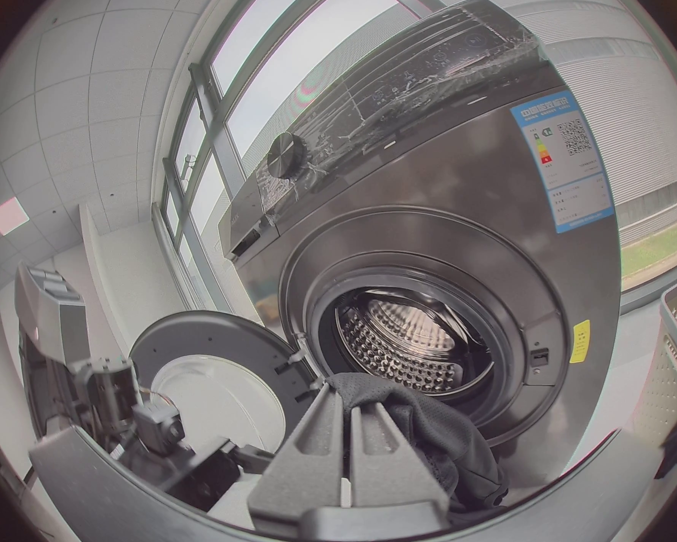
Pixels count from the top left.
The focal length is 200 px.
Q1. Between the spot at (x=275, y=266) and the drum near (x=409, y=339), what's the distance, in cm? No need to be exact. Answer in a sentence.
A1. The straight-line distance between the spot at (x=275, y=266) and the drum near (x=409, y=339) is 44 cm.

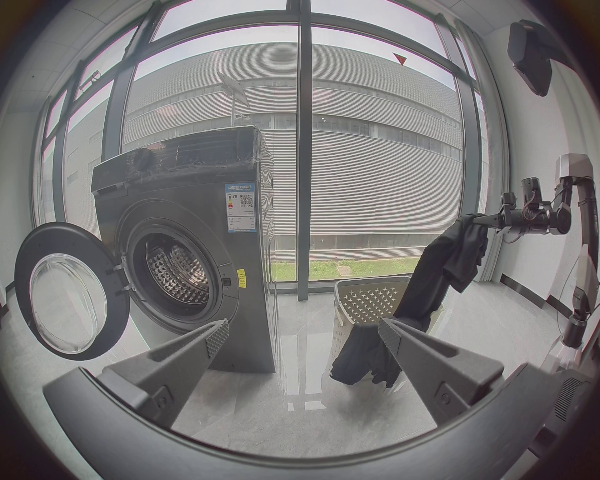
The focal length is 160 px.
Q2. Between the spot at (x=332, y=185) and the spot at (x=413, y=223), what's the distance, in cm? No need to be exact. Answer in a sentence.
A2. The straight-line distance between the spot at (x=332, y=185) and the spot at (x=413, y=223) is 72 cm.

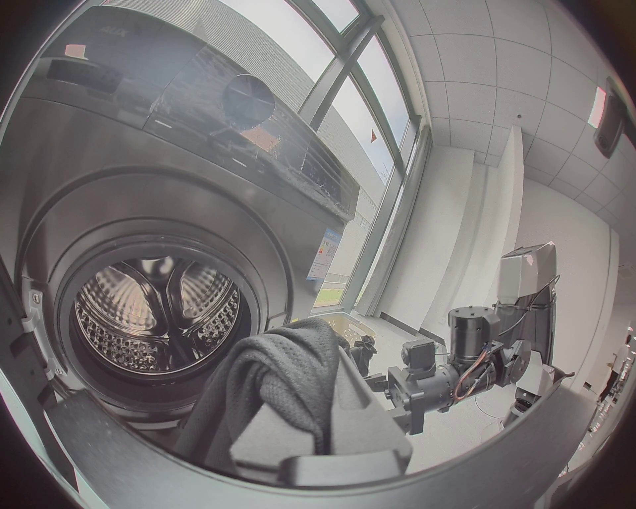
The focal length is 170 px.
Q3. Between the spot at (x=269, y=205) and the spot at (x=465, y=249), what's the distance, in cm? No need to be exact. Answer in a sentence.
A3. The straight-line distance between the spot at (x=269, y=205) and the spot at (x=465, y=249) is 266 cm.

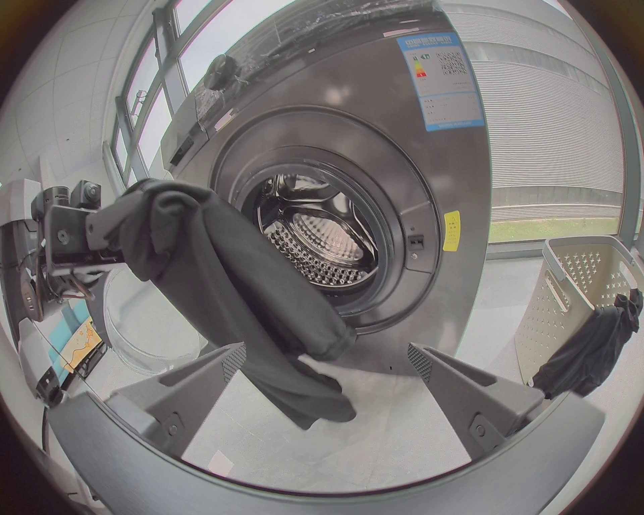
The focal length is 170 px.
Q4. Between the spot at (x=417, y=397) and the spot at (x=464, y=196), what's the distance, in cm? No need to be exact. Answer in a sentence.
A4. The straight-line distance between the spot at (x=417, y=397) and the spot at (x=464, y=196) is 53 cm.

